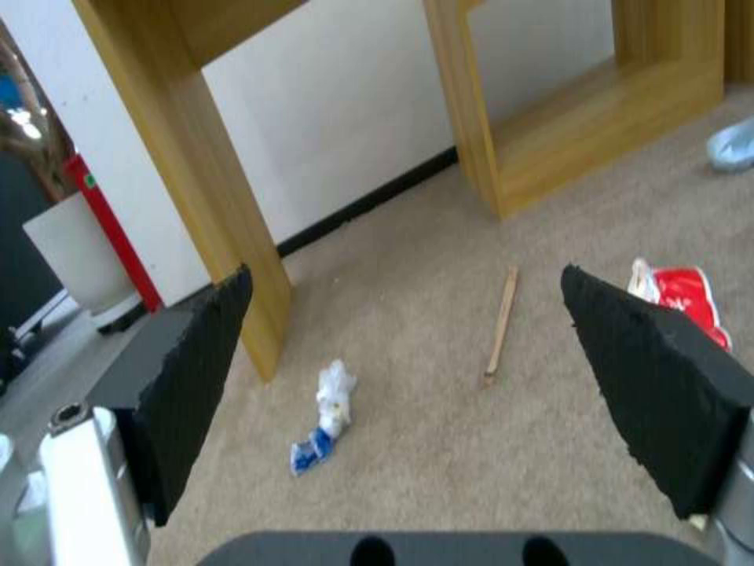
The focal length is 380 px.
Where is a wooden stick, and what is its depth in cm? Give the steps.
Position in the image: (509, 292)
Endpoints: (487, 386), (515, 266)
Span in pixels = sqrt((515 - 487)^2 + (386 - 266)^2) = 123 px
Real span ≈ 24.8 cm
Distance from the camera = focal length * real span / span in pixels = 380 * 24.8 / 123 = 76.6 cm
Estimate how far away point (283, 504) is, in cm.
66.7
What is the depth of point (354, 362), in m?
0.864
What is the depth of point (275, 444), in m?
0.783
